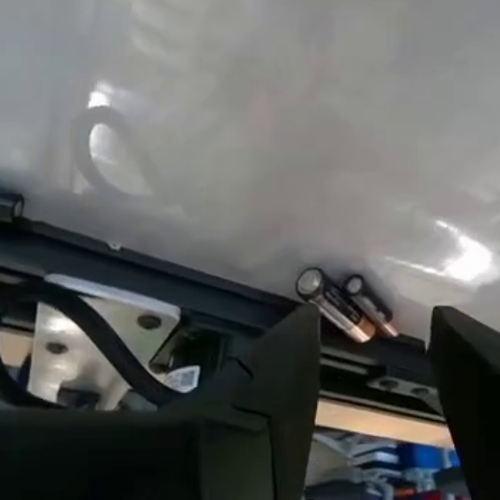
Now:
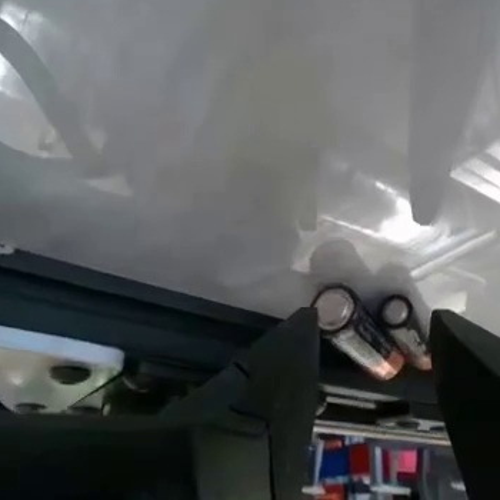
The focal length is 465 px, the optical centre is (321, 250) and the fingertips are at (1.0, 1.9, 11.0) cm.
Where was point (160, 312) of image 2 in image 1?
[204, 288]
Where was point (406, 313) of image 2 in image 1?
[360, 285]
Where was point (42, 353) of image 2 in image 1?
[134, 305]
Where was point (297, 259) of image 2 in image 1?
[294, 253]
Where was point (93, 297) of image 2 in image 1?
[164, 277]
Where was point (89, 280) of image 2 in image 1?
[161, 267]
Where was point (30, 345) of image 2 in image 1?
[128, 300]
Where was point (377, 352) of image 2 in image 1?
[347, 317]
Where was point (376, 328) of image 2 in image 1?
[342, 297]
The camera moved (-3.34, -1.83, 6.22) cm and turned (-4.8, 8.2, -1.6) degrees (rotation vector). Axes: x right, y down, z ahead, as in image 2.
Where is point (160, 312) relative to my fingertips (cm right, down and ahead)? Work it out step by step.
In image 1: (204, 288)
Lens distortion: small
Without the rotation = (204, 288) rotated by (4.8, -8.2, 1.6) degrees = (130, 245)
Shift in y = 245 - 312 = -67 px
Pixels from centre = 245 - 250 = -5 px
Depth = (focal length × move down - pixels from centre × move ahead) / shift = (465 × (-1.83) - (-5) × 6.22) / (-67) = (-850.95 - (-31.1)) / (-67) = -819.85 / (-67) = 12.2 cm
Right of the camera = (x - centre x) × depth / focal length = (160 - 321) × 12.2 / 465 = -4.2 cm
Down from the camera = (y - centre y) × depth / focal length = (312 - 250) × 12.2 / 465 = 1.6 cm
Offset = (right, down, depth) - fingertips = (-4.2, 1.6, 12.2) - (1.0, 1.9, 11.0) = (-5.2, -0.3, 1.2) cm
Would closing now pinch that exact spot? no
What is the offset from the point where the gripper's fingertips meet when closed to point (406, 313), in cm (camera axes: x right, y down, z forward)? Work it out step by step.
In image 1: (360, 285)
Lens distortion: small
Without the rotation = (360, 285) rotated by (4.8, -8.2, 1.6) degrees = (293, 246)
Shift in x = 293 - 406 = -113 px
Pixels from centre = 293 - 321 = -28 px
Depth = (focal length × move right - pixels from centre × move ahead) / shift = (465 × (-3.34) - (-28) × 6.22) / (-113) = (-1553.1 - (-174.16)) / (-113) = -1378.94 / (-113) = 12.2 cm
Right of the camera = (x - centre x) × depth / focal length = (406 - 321) × 12.2 / 465 = 2.2 cm
Down from the camera = (y - centre y) × depth / focal length = (313 - 250) × 12.2 / 465 = 1.7 cm
Offset = (right, down, depth) - fingertips = (2.2, 1.7, 12.2) - (1.0, 1.9, 11.0) = (1.2, -0.2, 1.2) cm
Would closing now pinch that exact spot? maybe
